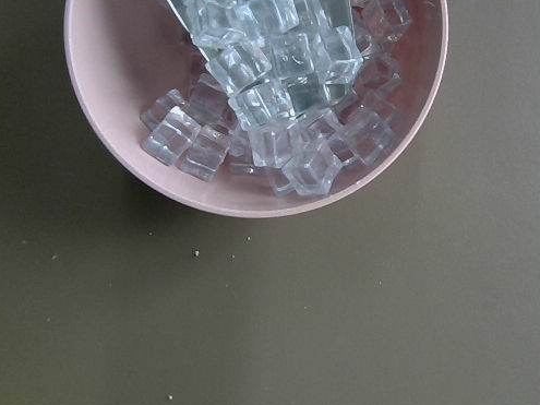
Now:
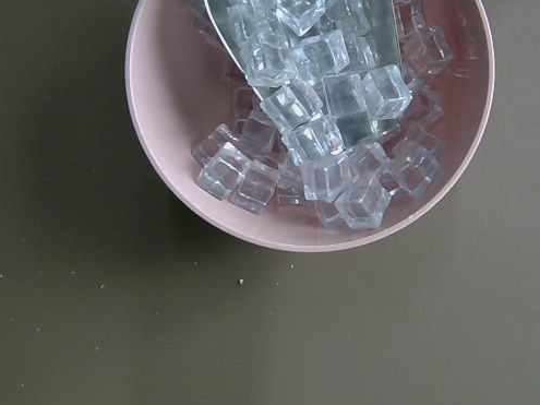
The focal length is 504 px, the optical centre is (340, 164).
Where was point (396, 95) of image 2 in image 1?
[347, 57]
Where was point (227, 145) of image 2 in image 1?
[174, 109]
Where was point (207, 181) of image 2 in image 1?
[154, 146]
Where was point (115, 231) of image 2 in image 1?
[67, 201]
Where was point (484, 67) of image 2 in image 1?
[439, 30]
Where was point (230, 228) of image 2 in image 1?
[172, 193]
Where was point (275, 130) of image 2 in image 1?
[224, 94]
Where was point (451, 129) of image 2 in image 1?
[407, 96]
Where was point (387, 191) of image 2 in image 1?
[340, 160]
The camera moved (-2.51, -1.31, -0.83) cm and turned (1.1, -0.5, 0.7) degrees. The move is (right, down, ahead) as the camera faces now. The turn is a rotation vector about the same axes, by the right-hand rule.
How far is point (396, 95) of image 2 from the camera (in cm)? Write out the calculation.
Match in image 1: (347, 57)
Lens distortion: small
Corrected for the turn = (347, 57) rotated by (-1.1, 0.5, -0.7) degrees = (350, 67)
Disparity in x = 350 - 396 = -46 px
Pixels from centre = 350 - 340 = 10 px
Depth = (focal length × move right - pixels from centre × move ahead) / disparity = (504 × (-2.51) - 10 × (-0.83)) / (-46) = (-1265.04 - (-8.3)) / (-46) = -1256.74 / (-46) = 27.3 cm
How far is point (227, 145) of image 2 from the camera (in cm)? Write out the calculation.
Match in image 1: (174, 109)
Lens distortion: small
Corrected for the turn = (174, 109) rotated by (-1.1, 0.5, -0.7) degrees = (179, 121)
Disparity in x = 179 - 227 = -48 px
Pixels from centre = 179 - 340 = -161 px
Depth = (focal length × move right - pixels from centre × move ahead) / disparity = (504 × (-2.51) - (-161) × (-0.83)) / (-48) = (-1265.04 - 133.63) / (-48) = -1398.67 / (-48) = 29.1 cm
